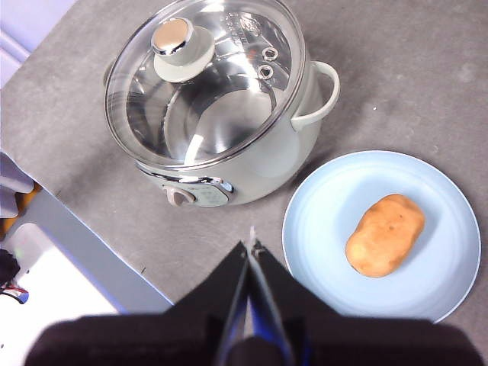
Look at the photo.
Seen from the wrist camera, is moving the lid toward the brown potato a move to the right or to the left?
right
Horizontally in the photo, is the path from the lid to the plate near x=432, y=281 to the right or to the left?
right
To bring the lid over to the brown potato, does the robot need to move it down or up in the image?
down
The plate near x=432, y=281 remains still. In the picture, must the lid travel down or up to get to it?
down
